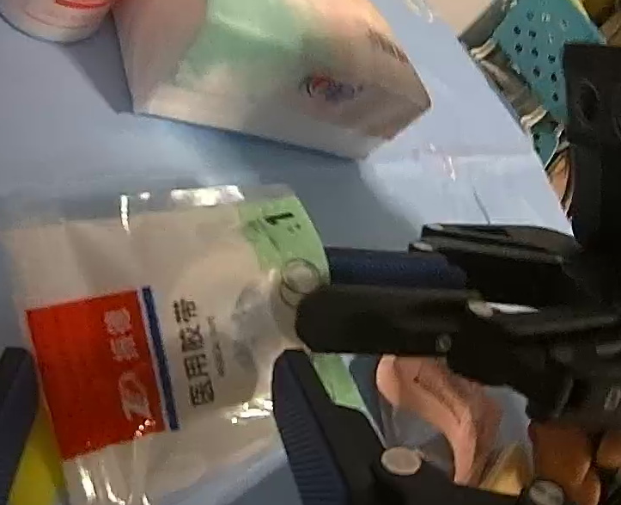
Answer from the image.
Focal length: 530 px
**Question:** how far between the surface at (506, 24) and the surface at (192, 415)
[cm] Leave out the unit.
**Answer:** 94.8

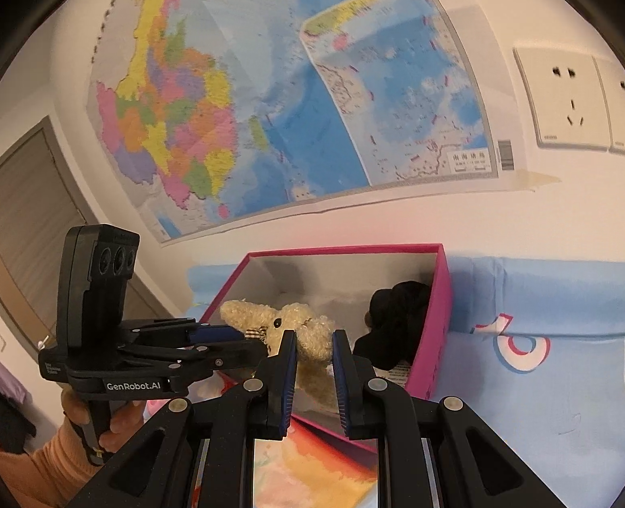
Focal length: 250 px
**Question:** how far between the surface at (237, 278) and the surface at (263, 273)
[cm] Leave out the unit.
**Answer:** 5.0

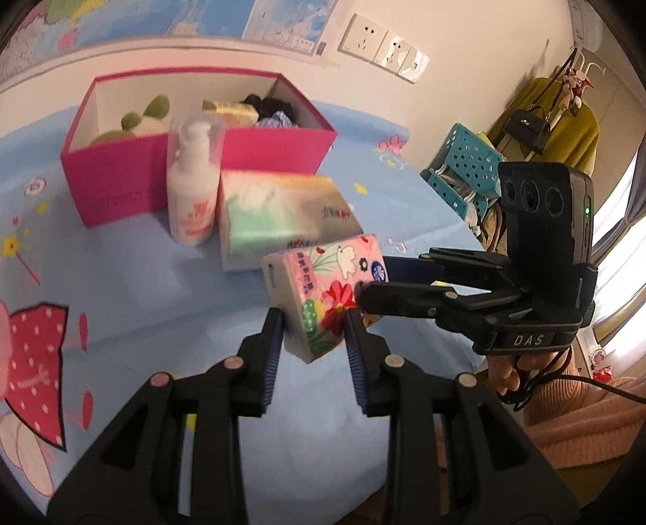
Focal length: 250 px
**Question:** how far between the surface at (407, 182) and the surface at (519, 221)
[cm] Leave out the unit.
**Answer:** 36.8

